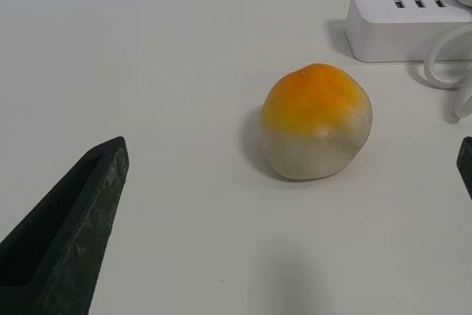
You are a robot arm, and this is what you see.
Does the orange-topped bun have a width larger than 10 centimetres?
No
